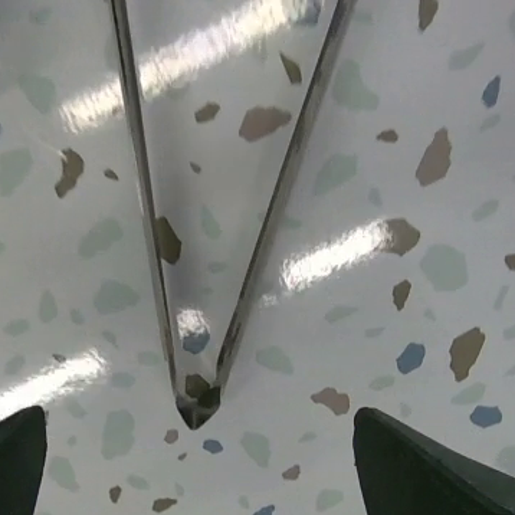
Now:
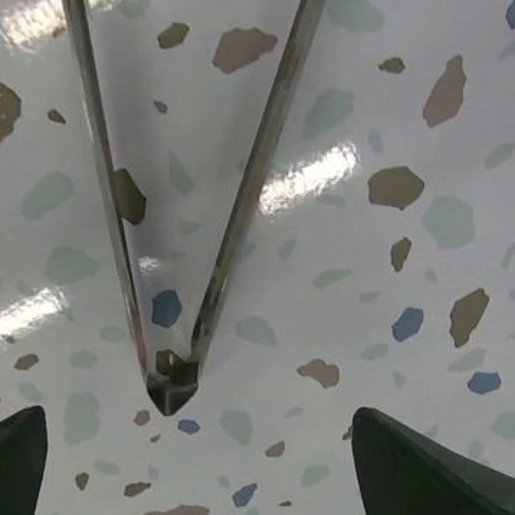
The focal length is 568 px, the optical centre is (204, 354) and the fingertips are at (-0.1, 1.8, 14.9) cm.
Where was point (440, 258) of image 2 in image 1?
[438, 299]
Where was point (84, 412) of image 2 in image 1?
[120, 428]
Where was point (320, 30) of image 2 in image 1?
[326, 108]
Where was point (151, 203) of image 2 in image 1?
[186, 246]
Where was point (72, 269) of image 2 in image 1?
[117, 300]
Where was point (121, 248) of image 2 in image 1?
[158, 279]
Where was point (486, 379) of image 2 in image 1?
[488, 412]
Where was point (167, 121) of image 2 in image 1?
[200, 179]
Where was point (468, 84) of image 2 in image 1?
[453, 151]
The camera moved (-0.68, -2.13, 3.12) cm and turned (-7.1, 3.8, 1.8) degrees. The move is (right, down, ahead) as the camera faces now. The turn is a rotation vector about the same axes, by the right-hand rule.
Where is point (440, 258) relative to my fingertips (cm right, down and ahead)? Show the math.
In image 1: (438, 299)
Lens distortion: small
Without the rotation = (438, 299) rotated by (7.1, -3.8, -1.8) degrees = (396, 222)
Disparity in x = 396 - 440 = -44 px
Pixels from centre = 396 - 204 = 192 px
Depth = (focal length * move right - pixels from centre * move ahead) / disparity = (568 * (-0.68) - 192 * 3.12) / (-44) = (-386.24 - 599.04) / (-44) = -985.28 / (-44) = 22.4 cm
Right of the camera = (x - centre x) * depth / focal length = (440 - 204) * 22.4 / 568 = 9.3 cm
Down from the camera = (y - centre y) * depth / focal length = (258 - 354) * 22.4 / 568 = -3.8 cm
Offset = (right, down, depth) - fingertips = (9.3, -3.8, 22.4) - (-0.1, 1.8, 14.9) = (9.4, -5.6, 7.5) cm
Between the fingers? no
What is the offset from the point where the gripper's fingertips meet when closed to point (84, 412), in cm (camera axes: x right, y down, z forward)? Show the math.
In image 1: (120, 428)
Lens distortion: small
Without the rotation = (120, 428) rotated by (7.1, -3.8, -1.8) degrees = (83, 361)
Disparity in y = 361 - 412 = -51 px
Pixels from centre = 361 - 354 = 7 px
Depth = (focal length * move down - pixels from centre * move ahead) / disparity = (568 * (-2.13) - 7 * 3.12) / (-51) = (-1209.84 - 21.84) / (-51) = -1231.68 / (-51) = 24.2 cm
Right of the camera = (x - centre x) * depth / focal length = (84 - 204) * 24.2 / 568 = -5.1 cm
Down from the camera = (y - centre y) * depth / focal length = (412 - 354) * 24.2 / 568 = 2.5 cm
Offset = (right, down, depth) - fingertips = (-5.1, 2.5, 24.2) - (-0.1, 1.8, 14.9) = (-5.0, 0.7, 9.3) cm
Between the fingers? no
